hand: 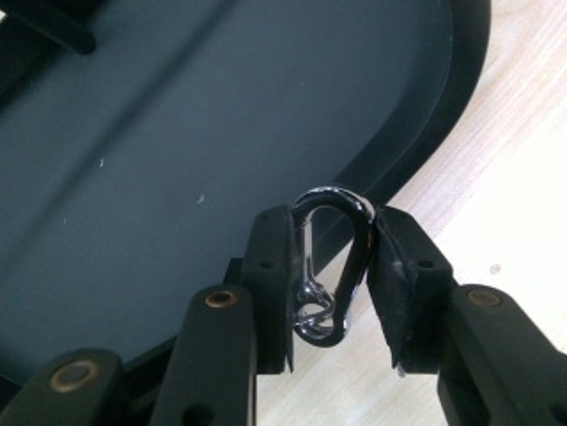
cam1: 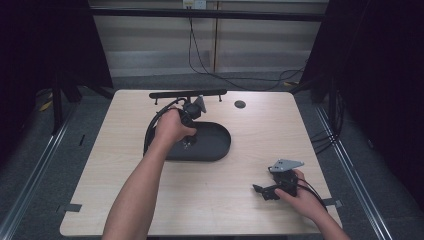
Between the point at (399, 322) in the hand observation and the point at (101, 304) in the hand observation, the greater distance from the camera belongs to the point at (101, 304) in the hand observation.
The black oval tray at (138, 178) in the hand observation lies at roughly 182 millimetres from the camera.
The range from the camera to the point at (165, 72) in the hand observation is 175 millimetres.
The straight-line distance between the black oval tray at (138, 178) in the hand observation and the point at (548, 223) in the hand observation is 215 millimetres.
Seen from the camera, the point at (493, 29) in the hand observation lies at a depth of 187 millimetres.
